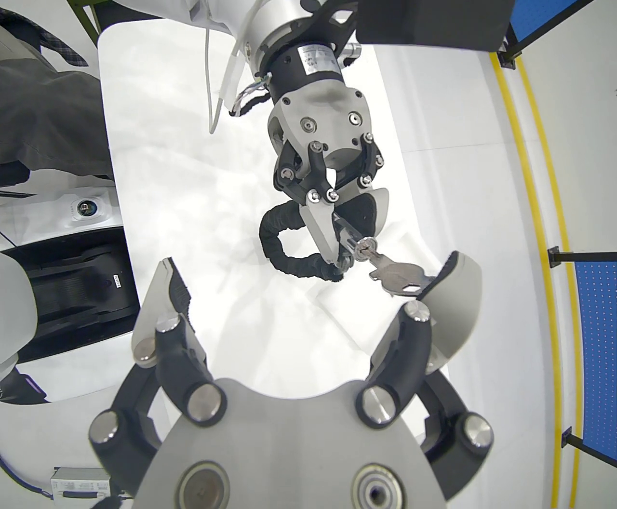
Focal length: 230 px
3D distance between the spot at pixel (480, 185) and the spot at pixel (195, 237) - 170 cm
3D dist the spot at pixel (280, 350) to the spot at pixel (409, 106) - 147 cm
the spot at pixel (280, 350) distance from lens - 46 cm
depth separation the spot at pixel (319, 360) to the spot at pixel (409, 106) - 80 cm
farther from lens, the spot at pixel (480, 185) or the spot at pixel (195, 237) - the spot at pixel (480, 185)
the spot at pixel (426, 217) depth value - 127 cm
